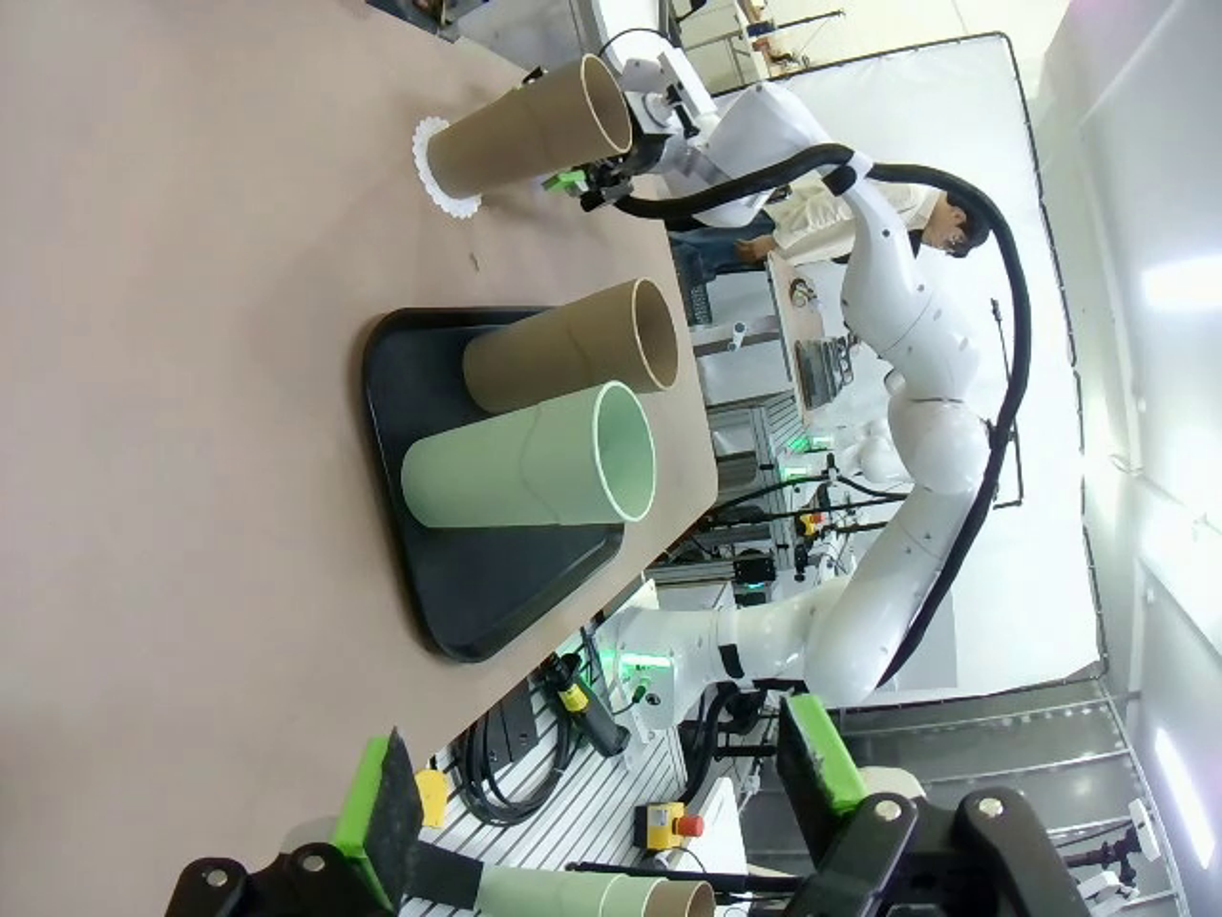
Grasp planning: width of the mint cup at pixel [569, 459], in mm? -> 71mm
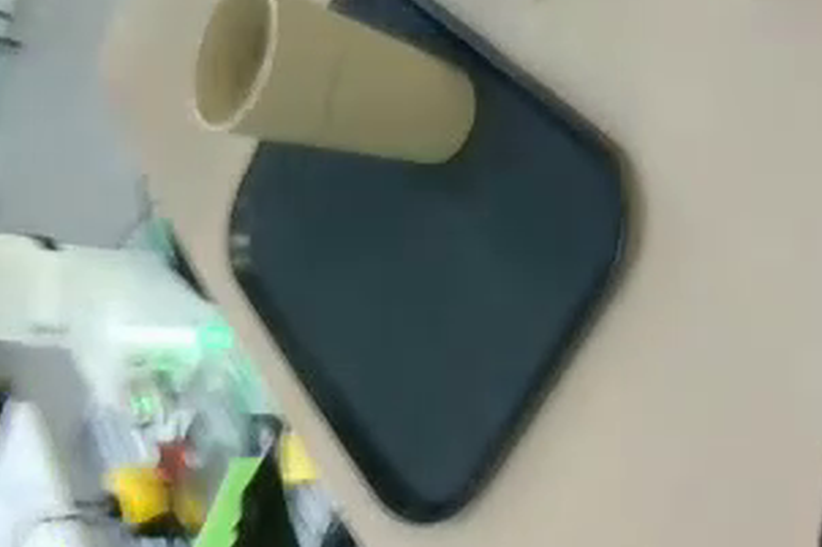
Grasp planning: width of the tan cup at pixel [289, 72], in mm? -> 70mm
